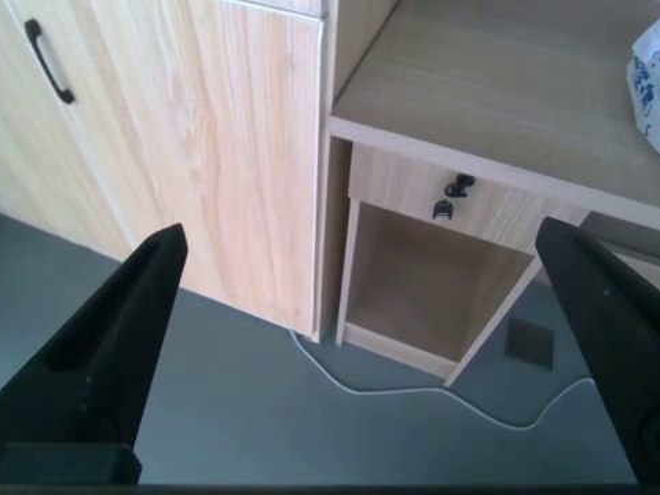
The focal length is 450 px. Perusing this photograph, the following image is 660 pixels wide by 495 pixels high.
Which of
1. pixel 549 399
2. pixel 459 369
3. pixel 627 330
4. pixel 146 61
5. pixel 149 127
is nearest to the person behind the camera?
pixel 627 330

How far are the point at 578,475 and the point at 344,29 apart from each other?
37.34 inches

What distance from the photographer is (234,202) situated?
27.53 inches

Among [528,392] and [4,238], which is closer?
[528,392]

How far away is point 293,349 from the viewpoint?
3.391ft

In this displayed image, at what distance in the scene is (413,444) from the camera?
934 millimetres

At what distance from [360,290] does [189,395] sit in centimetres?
42.8

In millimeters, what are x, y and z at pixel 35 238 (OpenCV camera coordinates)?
(-737, -22, 1127)

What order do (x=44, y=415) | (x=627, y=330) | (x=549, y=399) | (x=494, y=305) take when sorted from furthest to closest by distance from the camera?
(x=549, y=399) > (x=494, y=305) > (x=627, y=330) > (x=44, y=415)

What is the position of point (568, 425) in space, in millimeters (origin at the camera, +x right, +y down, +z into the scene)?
(512, 381, 974)

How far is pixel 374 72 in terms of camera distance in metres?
0.563

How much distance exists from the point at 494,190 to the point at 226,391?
2.325 feet

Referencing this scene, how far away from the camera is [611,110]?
54.3 centimetres

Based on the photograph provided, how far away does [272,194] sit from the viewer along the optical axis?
0.652 m

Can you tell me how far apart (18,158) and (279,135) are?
59.2cm

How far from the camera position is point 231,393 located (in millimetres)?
963

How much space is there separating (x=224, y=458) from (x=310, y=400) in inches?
8.06

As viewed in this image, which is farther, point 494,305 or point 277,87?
point 494,305

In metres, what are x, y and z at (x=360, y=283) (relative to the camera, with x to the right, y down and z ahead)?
(0.070, 0.081, 0.979)

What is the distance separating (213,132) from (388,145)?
237mm

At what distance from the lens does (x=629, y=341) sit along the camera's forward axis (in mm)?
93

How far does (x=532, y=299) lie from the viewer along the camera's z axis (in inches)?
44.77

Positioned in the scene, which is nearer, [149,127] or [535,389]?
[149,127]
